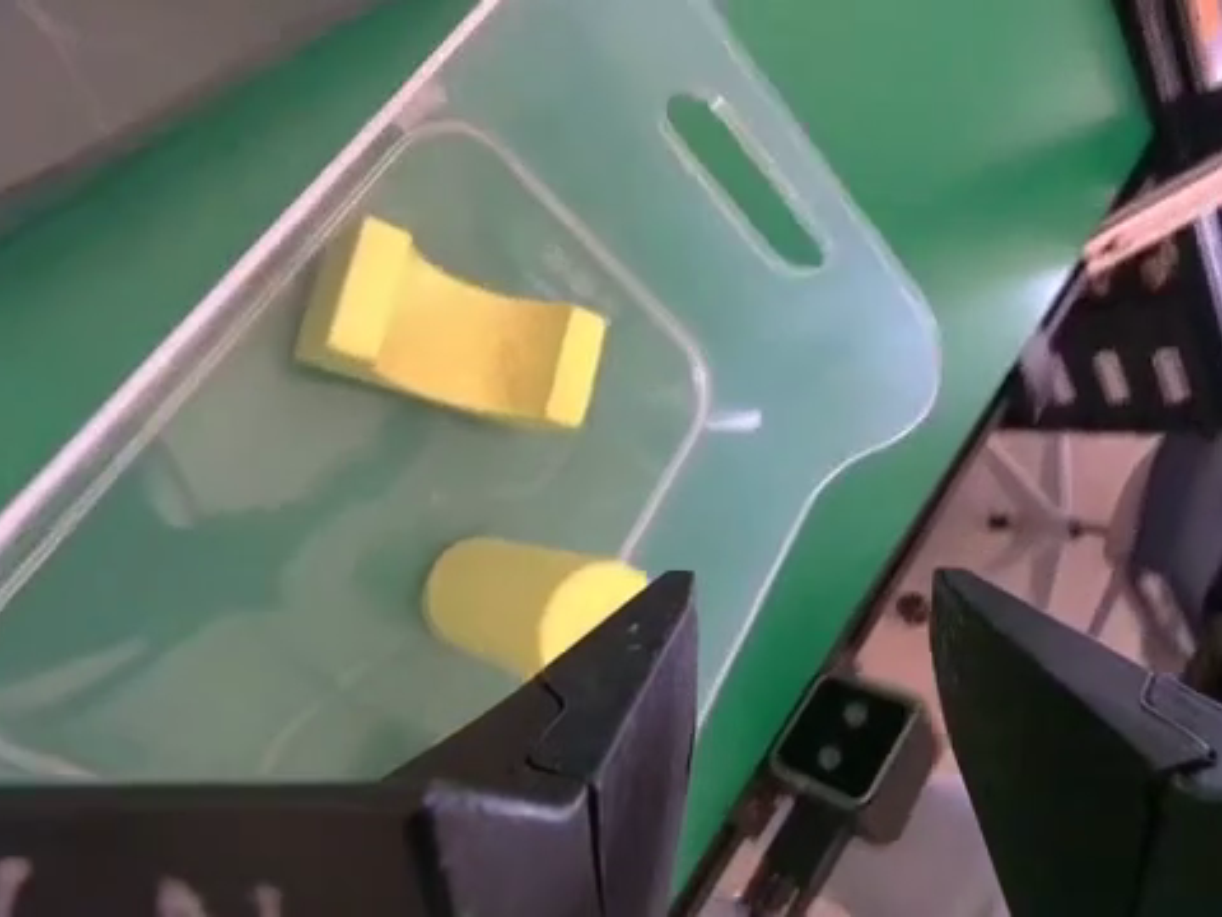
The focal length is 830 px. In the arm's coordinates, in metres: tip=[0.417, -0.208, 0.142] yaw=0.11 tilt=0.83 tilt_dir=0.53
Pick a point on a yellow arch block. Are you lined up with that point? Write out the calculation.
Yellow arch block: pixel (482, 352)
Spot straight below the gripper: (393, 528)
Error right in the image ~ 0.015 m
Error up in the image ~ 0.044 m
Image right, in the arm's axes = (cos(yaw), sin(yaw)) = (cos(0.11), sin(0.11)) = (0.994, 0.110)
Image up, in the arm's axes = (-sin(yaw), cos(yaw)) = (-0.110, 0.994)
Move = error right * image right + error up * image up = 0.015 * (0.994, 0.110) + 0.044 * (-0.110, 0.994) = (0.010, 0.045) m
New position = tip + move = (0.417, -0.208) + (0.010, 0.045) = (0.427, -0.163) m
Distance to move = sqrt(0.010**2 + 0.045**2) = 0.046 m
Lined up (within 0.02 m)? 0.046 >= 0.02, so no
